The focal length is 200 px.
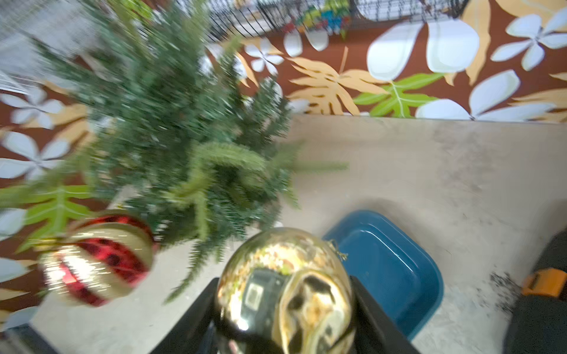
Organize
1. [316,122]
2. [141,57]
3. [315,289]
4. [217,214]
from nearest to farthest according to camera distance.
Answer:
1. [315,289]
2. [141,57]
3. [217,214]
4. [316,122]

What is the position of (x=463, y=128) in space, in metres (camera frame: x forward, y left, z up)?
(0.449, -0.411, 0.102)

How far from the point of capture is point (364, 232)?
393mm

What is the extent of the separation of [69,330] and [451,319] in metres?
0.786

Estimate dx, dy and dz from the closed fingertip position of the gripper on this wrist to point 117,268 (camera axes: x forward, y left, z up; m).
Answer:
(0.065, 0.133, -0.018)

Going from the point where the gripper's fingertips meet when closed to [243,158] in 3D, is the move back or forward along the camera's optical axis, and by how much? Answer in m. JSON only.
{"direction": "forward", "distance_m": 0.090}

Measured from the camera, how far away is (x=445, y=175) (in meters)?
0.410

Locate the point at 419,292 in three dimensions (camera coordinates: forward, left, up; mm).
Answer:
(321, -221, -175)

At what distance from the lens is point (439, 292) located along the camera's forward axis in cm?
27.3

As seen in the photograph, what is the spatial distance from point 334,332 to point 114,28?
0.267m

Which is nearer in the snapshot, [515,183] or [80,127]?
[515,183]

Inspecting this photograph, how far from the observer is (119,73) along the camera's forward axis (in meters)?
0.196

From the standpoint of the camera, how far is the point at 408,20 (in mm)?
359

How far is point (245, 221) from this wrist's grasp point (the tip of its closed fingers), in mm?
160

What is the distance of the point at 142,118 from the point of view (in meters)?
0.192

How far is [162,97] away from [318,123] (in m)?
0.441

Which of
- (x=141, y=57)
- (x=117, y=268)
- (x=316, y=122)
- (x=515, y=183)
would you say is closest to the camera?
(x=117, y=268)

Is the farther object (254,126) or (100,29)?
(254,126)

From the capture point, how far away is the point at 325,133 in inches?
21.48

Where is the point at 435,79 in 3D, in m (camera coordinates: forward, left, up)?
(0.424, -0.326, 0.193)

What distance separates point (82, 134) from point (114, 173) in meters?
0.601

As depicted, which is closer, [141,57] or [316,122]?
[141,57]

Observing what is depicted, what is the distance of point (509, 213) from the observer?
1.150ft

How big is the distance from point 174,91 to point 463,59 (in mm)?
507

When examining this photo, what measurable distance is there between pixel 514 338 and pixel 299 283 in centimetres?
39.5

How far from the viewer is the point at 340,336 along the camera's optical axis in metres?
0.064

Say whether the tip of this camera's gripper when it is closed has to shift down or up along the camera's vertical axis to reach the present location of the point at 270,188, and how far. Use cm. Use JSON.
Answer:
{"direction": "up", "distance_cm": 3.6}
